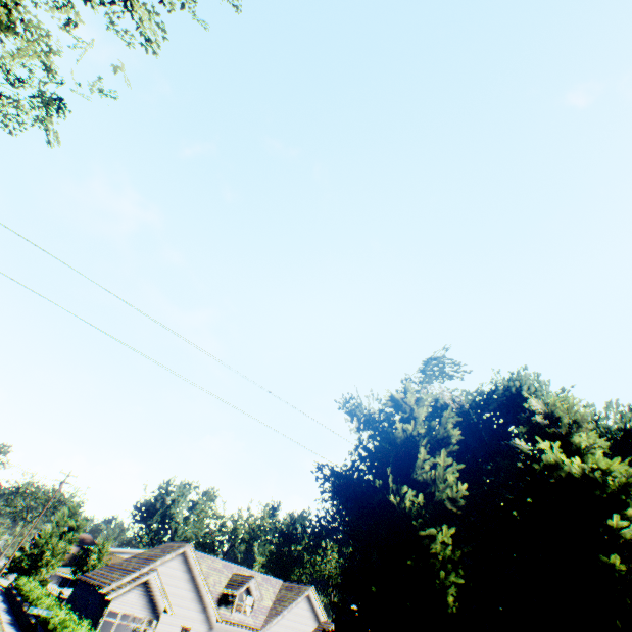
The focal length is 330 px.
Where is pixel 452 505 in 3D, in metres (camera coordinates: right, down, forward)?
(3.43, 4.79, 8.10)

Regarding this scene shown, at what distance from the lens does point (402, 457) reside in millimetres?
9067

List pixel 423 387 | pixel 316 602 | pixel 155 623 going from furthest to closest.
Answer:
pixel 316 602 > pixel 155 623 > pixel 423 387

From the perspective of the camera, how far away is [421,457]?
27.7 ft

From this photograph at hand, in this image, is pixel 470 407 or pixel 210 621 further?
pixel 210 621

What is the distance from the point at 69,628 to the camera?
18597 mm

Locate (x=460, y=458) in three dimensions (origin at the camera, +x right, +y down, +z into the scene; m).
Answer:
(5.16, 5.12, 11.51)

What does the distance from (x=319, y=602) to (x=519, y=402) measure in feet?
121

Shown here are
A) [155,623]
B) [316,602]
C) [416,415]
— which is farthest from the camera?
[316,602]

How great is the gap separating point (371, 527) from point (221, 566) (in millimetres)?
35642

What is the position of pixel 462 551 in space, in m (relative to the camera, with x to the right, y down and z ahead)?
(3.21, 5.20, 7.07)

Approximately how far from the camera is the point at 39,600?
87.3ft

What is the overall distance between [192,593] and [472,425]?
101ft

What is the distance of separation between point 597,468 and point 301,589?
132ft

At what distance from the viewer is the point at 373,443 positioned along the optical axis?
14471mm

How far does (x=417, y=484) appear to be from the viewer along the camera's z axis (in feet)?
29.2

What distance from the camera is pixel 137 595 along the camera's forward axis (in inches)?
983

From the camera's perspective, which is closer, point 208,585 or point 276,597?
point 208,585

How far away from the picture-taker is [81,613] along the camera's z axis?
25.5 m

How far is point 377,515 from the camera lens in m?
8.37

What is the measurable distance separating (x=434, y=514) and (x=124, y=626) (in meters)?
41.0

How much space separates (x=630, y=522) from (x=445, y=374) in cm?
824

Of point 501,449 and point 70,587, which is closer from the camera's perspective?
point 501,449
